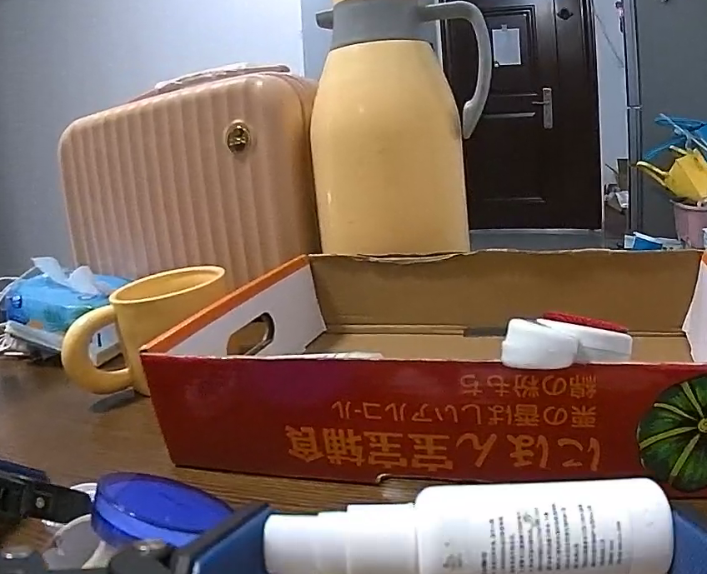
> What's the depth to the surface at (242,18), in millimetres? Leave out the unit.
2805
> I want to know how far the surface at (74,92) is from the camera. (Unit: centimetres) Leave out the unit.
333.6
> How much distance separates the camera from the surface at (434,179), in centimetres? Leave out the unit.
53.1
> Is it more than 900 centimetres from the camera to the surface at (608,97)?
Nope.
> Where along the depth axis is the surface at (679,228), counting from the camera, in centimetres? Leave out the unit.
249.2
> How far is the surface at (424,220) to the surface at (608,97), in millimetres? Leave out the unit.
4245
